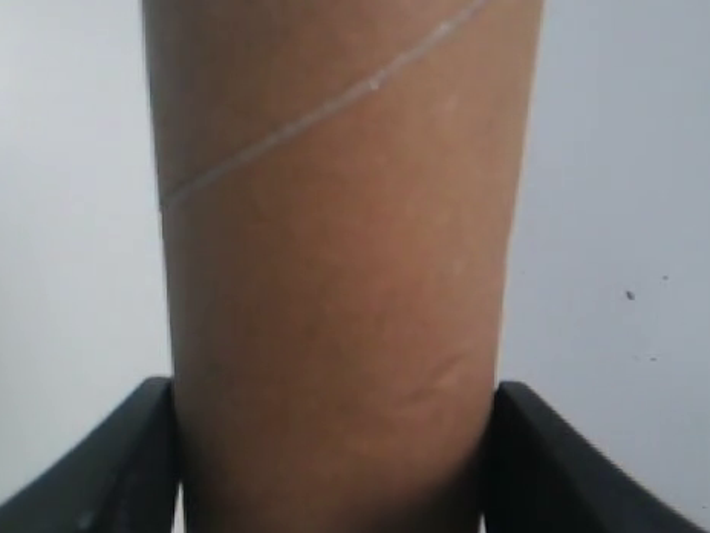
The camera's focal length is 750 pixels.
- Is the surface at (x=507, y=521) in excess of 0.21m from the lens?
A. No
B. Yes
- A. No
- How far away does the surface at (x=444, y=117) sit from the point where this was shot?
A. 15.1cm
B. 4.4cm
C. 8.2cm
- C. 8.2cm
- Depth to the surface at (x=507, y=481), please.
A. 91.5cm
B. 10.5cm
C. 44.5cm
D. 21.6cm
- B. 10.5cm
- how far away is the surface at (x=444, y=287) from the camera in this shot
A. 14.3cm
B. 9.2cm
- B. 9.2cm
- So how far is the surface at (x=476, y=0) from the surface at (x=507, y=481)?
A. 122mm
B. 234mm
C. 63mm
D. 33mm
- C. 63mm
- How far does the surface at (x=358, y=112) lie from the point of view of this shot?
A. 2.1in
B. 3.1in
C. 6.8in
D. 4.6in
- B. 3.1in
